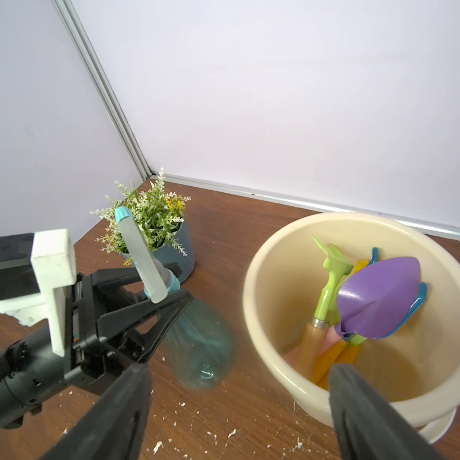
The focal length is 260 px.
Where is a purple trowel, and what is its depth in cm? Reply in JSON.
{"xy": [375, 299], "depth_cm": 29.4}
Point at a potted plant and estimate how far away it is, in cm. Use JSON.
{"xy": [158, 208], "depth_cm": 46.1}
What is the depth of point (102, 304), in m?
0.244
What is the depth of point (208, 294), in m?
0.525
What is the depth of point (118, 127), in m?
0.788
